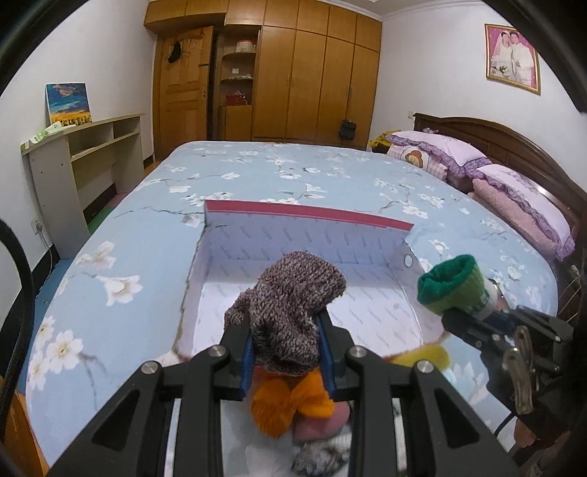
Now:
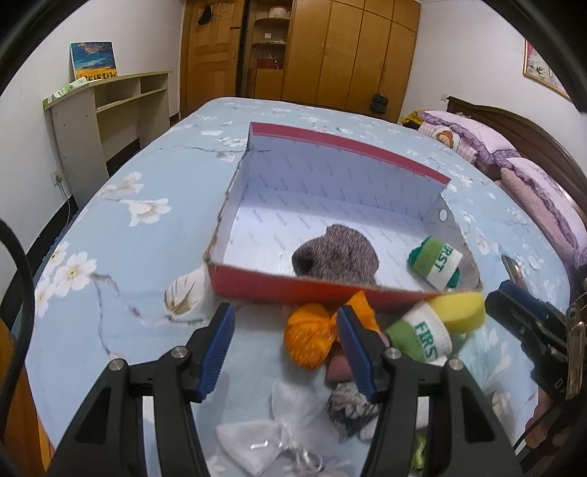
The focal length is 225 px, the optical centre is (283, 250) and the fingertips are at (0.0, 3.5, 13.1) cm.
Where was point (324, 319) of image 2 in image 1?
[285, 394]
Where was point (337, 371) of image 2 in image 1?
[302, 434]
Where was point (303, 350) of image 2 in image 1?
[268, 422]
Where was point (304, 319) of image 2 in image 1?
[267, 395]
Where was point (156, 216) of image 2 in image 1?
[129, 295]
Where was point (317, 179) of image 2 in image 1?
[277, 245]
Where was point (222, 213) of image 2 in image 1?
[185, 303]
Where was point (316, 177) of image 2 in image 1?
[276, 244]
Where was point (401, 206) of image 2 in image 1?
[365, 257]
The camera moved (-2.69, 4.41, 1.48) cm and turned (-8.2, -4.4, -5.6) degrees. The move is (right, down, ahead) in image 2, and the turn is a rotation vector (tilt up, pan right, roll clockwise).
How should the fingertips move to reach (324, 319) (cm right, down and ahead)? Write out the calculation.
Match in image 1: (285, 394)
Lens distortion: too large to triangulate
Depth ≈ 16.0 cm
Right of the camera ≈ 3.0 cm
Down from the camera ≈ 5.1 cm
From the fingertips = (right, down, depth) - fingertips = (3.0, 5.1, 16.0) - (0.0, 3.5, 13.1) = (3.0, 1.6, 2.9) cm
Between the fingers? no
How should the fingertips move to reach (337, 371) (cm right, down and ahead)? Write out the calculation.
Match in image 1: (302, 434)
Lens distortion: too large to triangulate
Depth ≈ 14.4 cm
Right of the camera ≈ 3.9 cm
Down from the camera ≈ 8.8 cm
From the fingertips = (right, down, depth) - fingertips = (3.9, 8.8, 14.4) - (0.0, 3.5, 13.1) = (3.9, 5.3, 1.3) cm
Between the fingers? no
